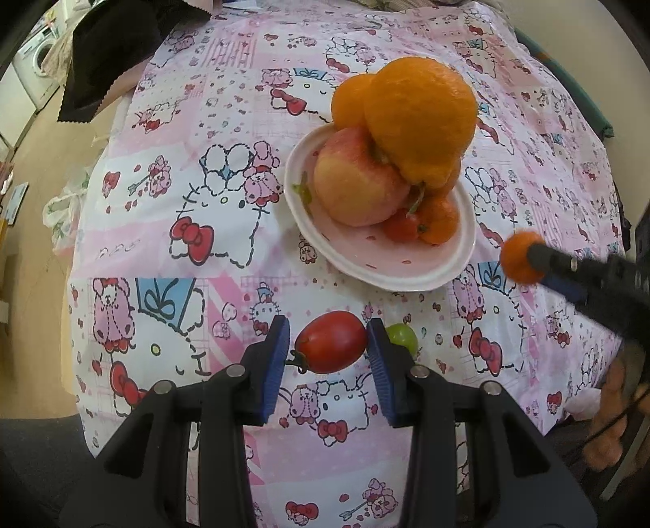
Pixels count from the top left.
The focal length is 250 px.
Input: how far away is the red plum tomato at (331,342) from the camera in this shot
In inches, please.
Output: 4.3
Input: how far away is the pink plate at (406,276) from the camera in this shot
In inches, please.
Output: 7.9
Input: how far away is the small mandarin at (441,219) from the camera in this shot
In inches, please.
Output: 8.2
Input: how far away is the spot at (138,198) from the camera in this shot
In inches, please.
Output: 7.3
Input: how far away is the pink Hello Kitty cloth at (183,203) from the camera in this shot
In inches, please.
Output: 7.7
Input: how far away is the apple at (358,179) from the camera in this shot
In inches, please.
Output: 6.6
